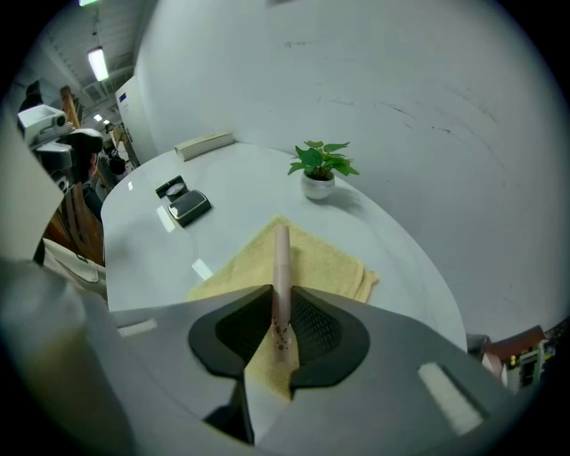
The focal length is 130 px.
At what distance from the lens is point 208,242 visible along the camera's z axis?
18.0 cm

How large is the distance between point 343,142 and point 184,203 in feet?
1.245

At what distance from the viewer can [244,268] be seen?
0.151 meters

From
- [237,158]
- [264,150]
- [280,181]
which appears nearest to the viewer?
[280,181]

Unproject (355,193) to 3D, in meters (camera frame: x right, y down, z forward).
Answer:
(0.149, -0.065, 0.261)

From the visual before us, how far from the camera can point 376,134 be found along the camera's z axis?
235mm

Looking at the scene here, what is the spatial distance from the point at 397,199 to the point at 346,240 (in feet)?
0.796

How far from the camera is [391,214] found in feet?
1.039

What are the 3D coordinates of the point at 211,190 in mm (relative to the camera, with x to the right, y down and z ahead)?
(-162, -75, 270)

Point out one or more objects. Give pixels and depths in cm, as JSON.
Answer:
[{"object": "slim pink makeup stick", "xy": [281, 266], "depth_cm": 12.5}]

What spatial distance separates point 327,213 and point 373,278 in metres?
0.122

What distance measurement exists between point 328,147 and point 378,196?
0.724ft

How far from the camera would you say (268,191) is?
0.260 metres

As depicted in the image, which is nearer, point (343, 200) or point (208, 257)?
point (208, 257)

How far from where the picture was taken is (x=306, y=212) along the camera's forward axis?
22.2 cm

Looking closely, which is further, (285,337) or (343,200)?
(343,200)

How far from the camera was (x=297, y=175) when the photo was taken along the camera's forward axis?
0.306 m

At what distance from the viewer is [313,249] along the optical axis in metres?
0.169
